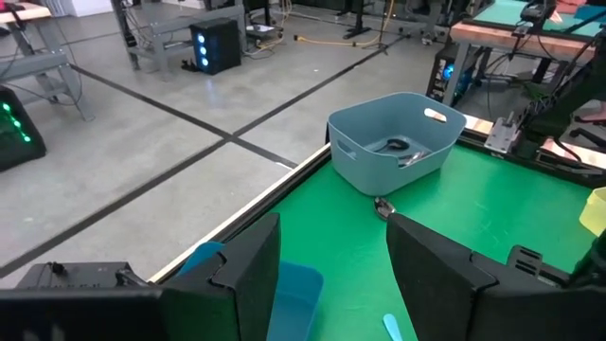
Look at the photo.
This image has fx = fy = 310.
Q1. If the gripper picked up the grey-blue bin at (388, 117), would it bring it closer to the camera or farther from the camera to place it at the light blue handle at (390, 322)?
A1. closer

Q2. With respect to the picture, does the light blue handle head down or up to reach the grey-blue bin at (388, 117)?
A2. up

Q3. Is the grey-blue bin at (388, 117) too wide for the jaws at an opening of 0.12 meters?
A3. yes

